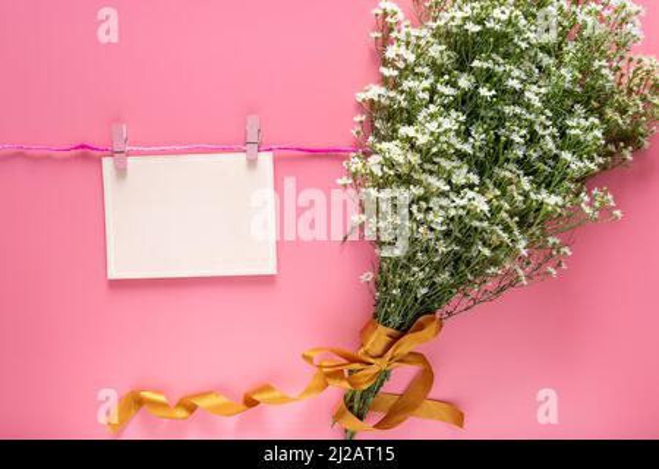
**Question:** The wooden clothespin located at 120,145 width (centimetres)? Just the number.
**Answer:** 1.1

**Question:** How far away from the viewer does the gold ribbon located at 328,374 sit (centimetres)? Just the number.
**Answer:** 72.5

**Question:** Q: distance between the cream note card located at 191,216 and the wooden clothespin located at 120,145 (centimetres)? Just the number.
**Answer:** 8.0

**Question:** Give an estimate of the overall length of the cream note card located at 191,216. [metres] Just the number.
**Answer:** 0.139

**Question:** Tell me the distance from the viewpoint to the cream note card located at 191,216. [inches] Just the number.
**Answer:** 29.3

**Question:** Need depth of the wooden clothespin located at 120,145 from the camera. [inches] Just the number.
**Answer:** 28.8

